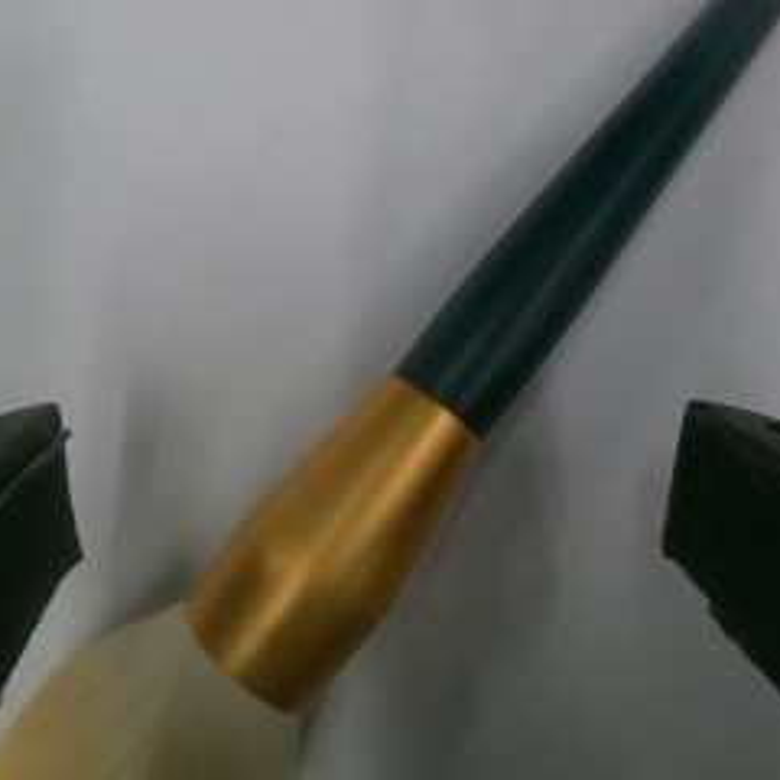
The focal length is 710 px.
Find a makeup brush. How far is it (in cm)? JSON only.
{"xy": [177, 700], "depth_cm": 9.2}
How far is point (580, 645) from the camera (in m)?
0.119
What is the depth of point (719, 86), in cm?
11.0
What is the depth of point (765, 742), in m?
0.119
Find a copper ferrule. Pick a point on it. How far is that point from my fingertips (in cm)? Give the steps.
Where the fingertips would meet: at (356, 436), depth ≈ 11.4 cm
Copper ferrule: at (297, 589), depth ≈ 9.6 cm
Ahead = object depth - fingertip depth = 9.6 - 11.4 = -1.8 cm
Right of the fingertips ≈ -0.9 cm
Down from the fingertips ≈ 2.0 cm
Straight-line distance = √(ahead² + right² + down²) = √((-1.8)² + (-0.9)² + 2.0²) = 2.8 cm
